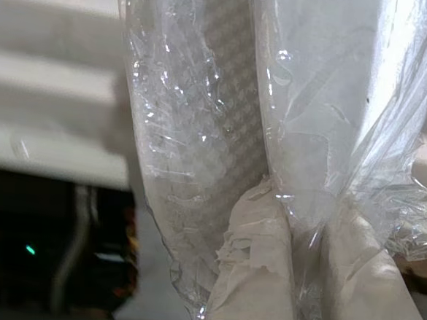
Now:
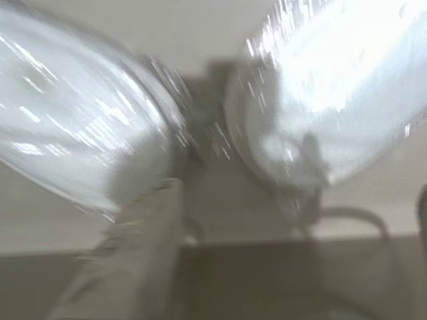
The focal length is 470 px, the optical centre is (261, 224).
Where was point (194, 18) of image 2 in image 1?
out of view
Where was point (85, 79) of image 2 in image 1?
out of view
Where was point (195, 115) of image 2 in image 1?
out of view
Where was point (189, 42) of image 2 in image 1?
out of view
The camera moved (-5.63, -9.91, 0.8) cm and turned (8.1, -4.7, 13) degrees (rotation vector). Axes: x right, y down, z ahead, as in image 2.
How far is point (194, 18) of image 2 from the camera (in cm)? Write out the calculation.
Match in image 1: out of view, so can't triangulate
Depth by eye ≈ 29.5 cm
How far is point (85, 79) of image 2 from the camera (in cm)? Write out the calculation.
Match in image 1: out of view, so can't triangulate
Depth by eye ≈ 30.1 cm
